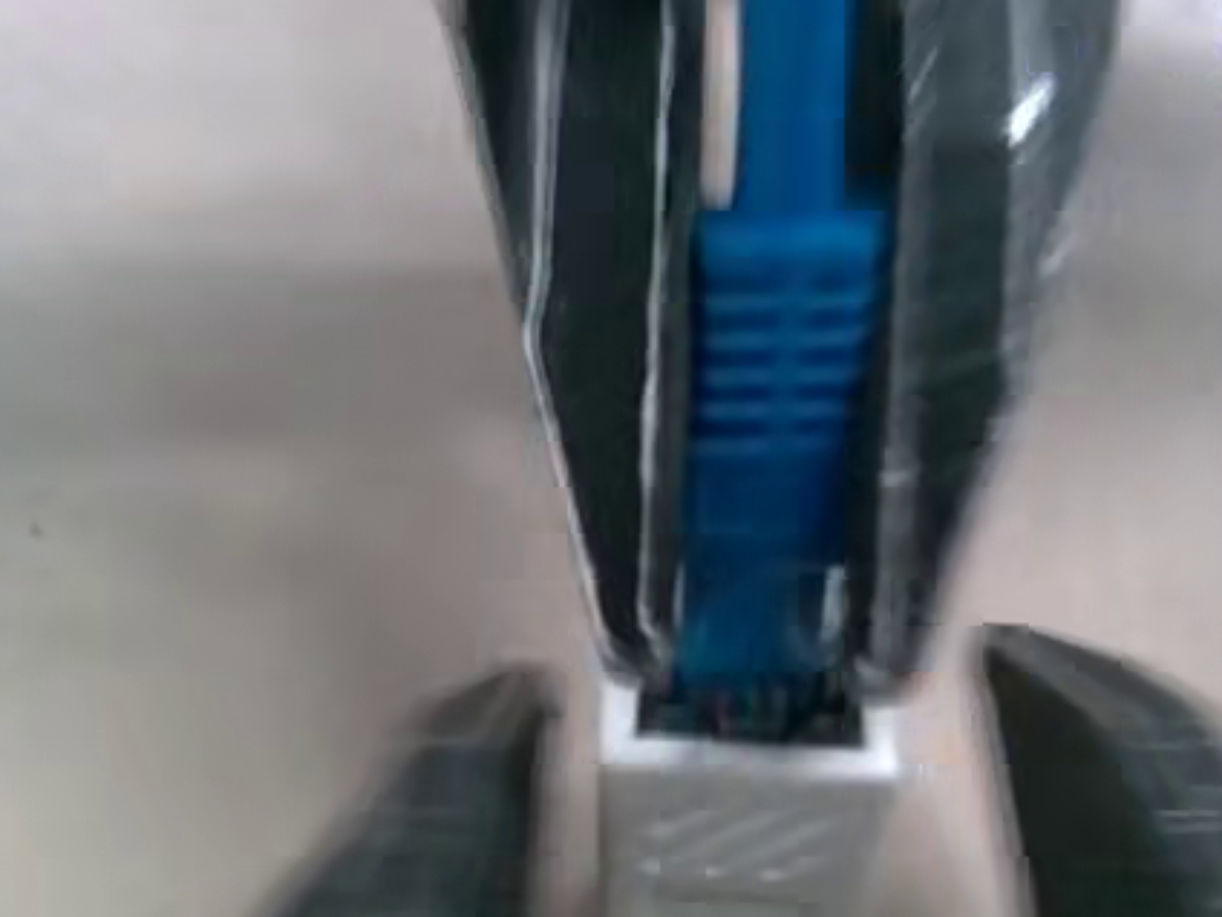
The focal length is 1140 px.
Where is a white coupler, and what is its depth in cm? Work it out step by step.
Pixel: (747, 857)
Opposite edges: (600, 856), (856, 879)
Size in the image = √((856 - 600)² + (879 - 856)²) = 257 px
Physical size ≈ 2.0 cm
Distance = focal length · physical size / size in the image = 1140 · 2.0 / 257 = 8.9 cm
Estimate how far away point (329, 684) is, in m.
0.109
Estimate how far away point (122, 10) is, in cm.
19.0
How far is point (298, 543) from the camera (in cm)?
12.0
